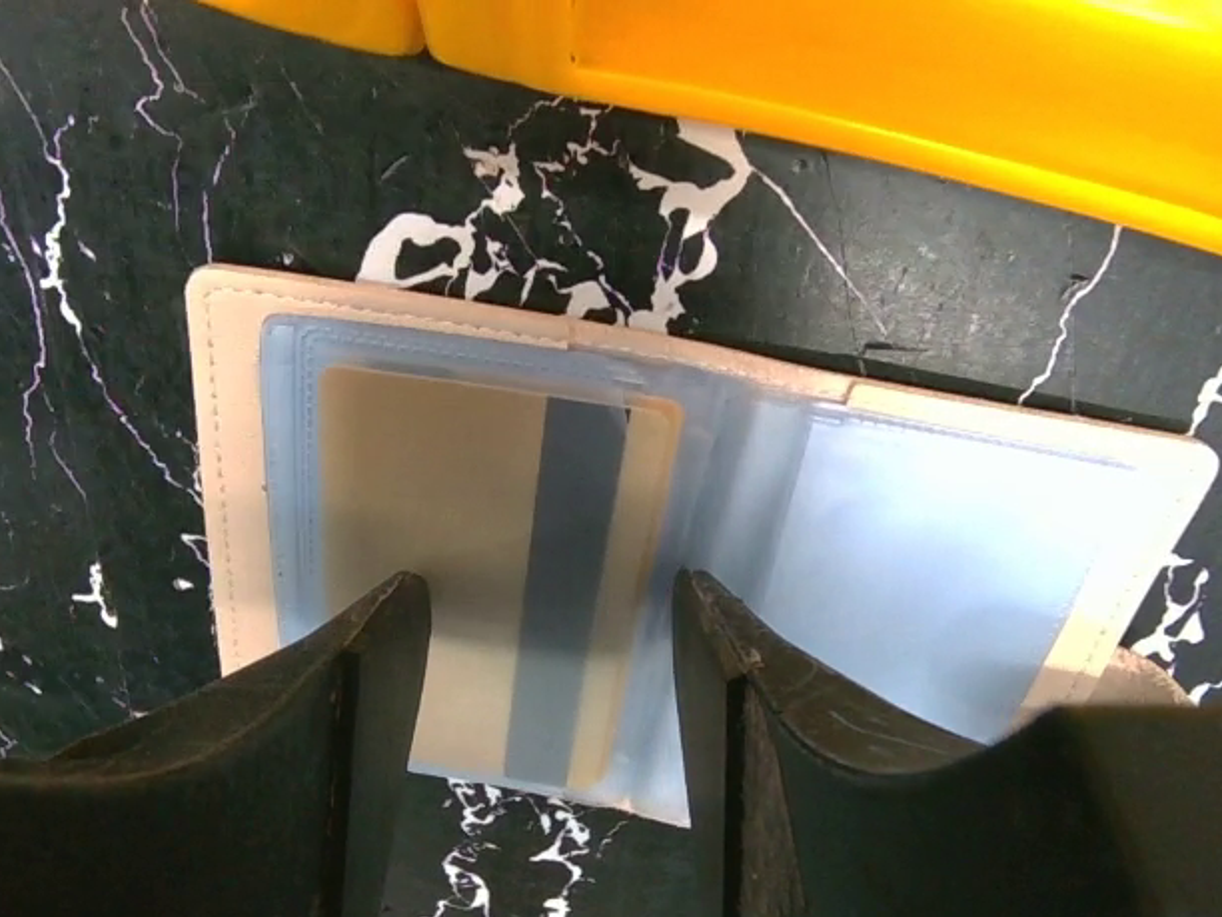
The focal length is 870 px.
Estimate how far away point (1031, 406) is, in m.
0.133
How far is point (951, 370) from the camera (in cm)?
13.2
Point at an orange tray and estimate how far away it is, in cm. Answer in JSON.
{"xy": [1215, 120], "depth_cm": 7.5}
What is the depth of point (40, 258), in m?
0.138
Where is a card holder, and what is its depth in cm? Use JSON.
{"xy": [544, 458], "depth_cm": 14.4}
